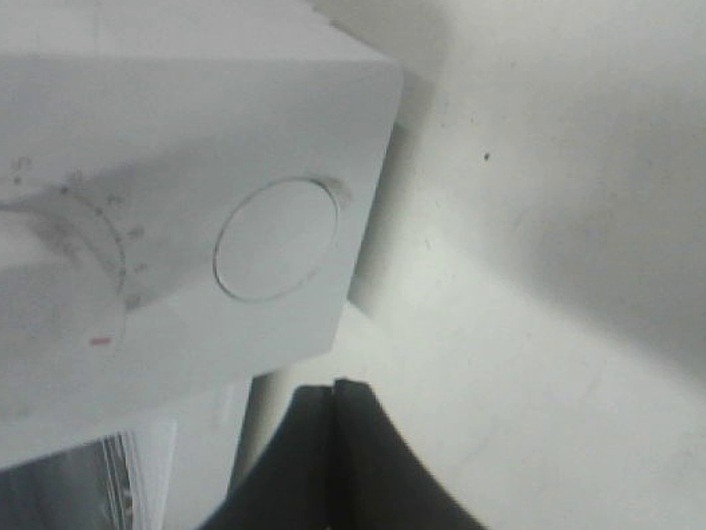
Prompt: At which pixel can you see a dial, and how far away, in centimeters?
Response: (0, 313), 10.8 centimeters

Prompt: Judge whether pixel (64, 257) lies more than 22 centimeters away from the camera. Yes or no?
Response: no

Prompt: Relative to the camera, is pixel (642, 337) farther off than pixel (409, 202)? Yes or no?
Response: no

